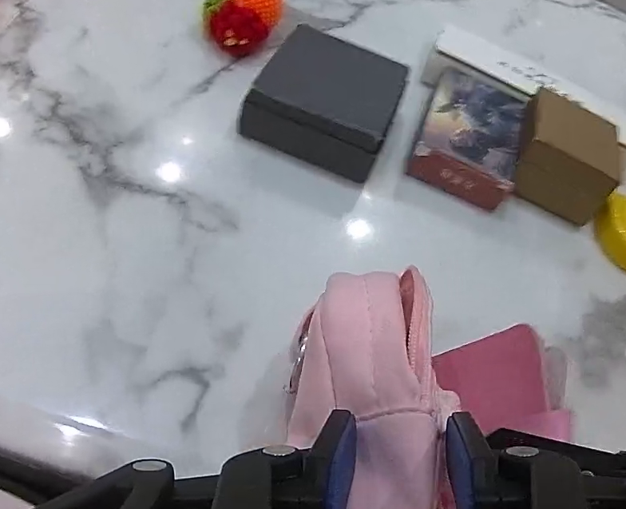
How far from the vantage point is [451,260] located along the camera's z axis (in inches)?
11.01

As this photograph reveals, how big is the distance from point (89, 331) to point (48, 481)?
6.1 cm

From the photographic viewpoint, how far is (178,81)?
1.012ft

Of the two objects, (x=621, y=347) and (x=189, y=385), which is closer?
(x=189, y=385)

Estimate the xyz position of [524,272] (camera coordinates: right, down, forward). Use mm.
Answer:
(107, 8, 286)

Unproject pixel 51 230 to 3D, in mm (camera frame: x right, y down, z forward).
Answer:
(-114, -11, 241)

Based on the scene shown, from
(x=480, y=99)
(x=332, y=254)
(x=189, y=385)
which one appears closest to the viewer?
(x=189, y=385)

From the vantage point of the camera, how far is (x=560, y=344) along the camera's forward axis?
265 mm

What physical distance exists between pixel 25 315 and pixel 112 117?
115 millimetres

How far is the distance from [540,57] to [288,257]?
0.29 meters

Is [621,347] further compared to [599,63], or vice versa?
[599,63]

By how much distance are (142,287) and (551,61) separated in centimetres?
35.9

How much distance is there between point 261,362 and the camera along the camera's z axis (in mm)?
229

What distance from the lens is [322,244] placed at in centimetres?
26.9

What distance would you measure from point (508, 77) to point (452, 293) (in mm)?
157

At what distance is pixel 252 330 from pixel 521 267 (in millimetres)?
141

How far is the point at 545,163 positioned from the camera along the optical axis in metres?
0.29

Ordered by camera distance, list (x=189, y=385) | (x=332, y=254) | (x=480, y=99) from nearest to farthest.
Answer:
(x=189, y=385) → (x=332, y=254) → (x=480, y=99)

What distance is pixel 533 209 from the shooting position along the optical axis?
31.6 centimetres

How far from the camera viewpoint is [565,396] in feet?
0.81

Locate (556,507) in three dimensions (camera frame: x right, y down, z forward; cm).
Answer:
(3.5, 3.7, 7.6)

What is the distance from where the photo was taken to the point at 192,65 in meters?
0.32

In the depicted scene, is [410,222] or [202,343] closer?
[202,343]
